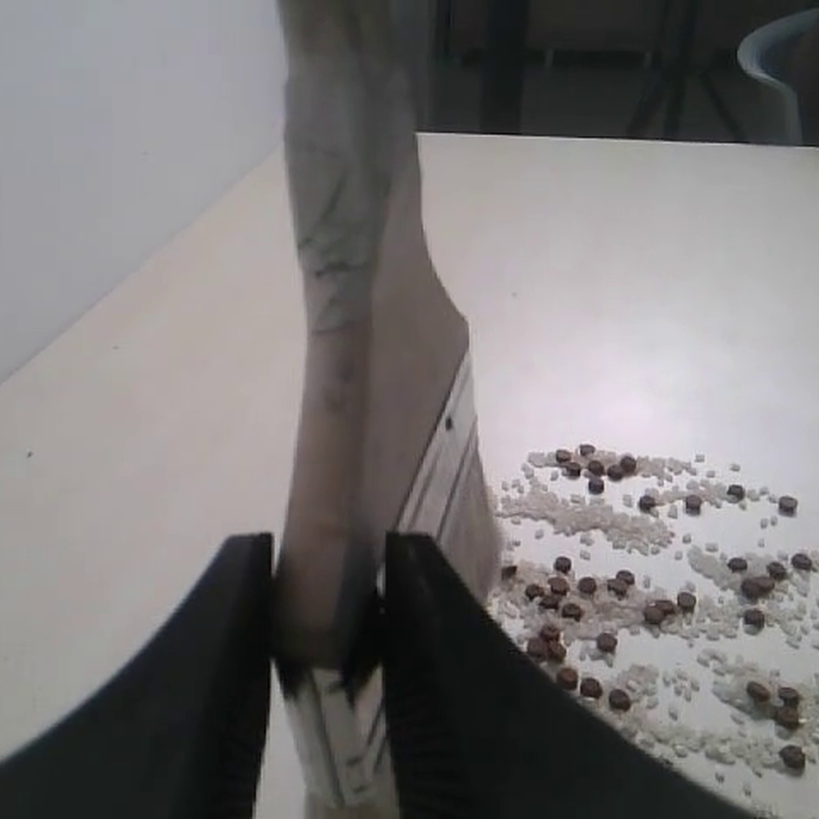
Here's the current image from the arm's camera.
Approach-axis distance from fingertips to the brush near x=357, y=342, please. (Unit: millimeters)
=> 9 millimeters
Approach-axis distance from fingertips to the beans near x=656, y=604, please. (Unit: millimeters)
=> 189 millimeters
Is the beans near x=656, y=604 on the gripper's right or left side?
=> right
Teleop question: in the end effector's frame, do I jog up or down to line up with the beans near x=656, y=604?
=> down
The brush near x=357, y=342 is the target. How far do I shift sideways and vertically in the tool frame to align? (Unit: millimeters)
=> right 2 millimeters, up 35 millimeters
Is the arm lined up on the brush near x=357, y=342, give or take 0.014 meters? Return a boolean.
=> false
